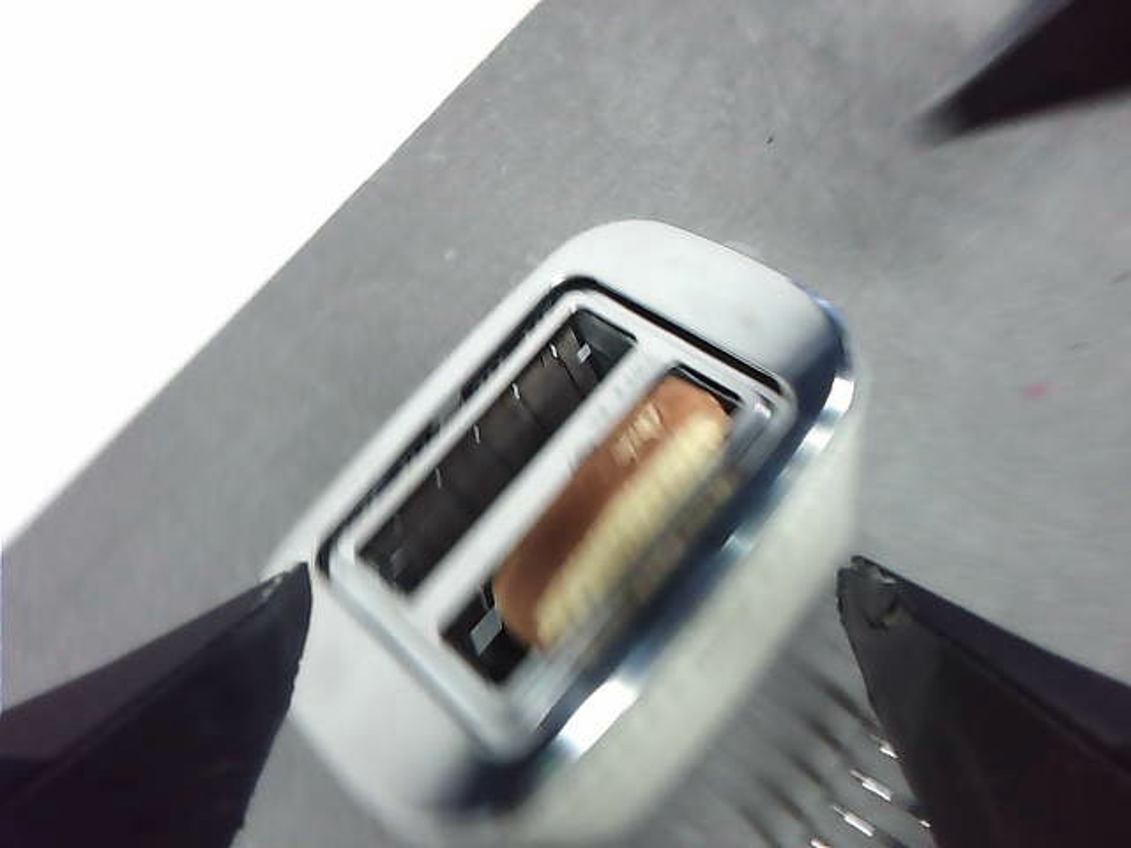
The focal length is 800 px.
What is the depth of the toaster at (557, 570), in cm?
29.1
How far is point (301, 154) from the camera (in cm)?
62.9
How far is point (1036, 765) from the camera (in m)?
0.087
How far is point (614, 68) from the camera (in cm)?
66.1
